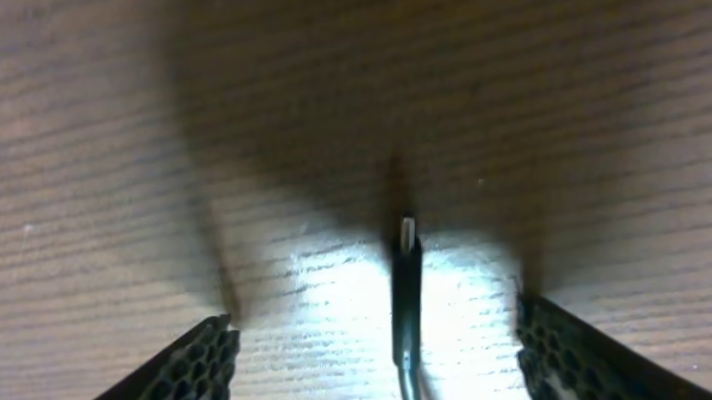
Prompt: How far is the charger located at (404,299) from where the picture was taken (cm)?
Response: 8.8cm.

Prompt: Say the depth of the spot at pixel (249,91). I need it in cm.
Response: 7.5cm.

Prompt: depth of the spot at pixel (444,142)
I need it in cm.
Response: 7.6cm.

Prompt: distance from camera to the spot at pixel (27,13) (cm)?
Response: 7.2cm.

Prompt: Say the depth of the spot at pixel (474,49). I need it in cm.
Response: 6.8cm.

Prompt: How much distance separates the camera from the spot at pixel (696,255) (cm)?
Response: 8.0cm.

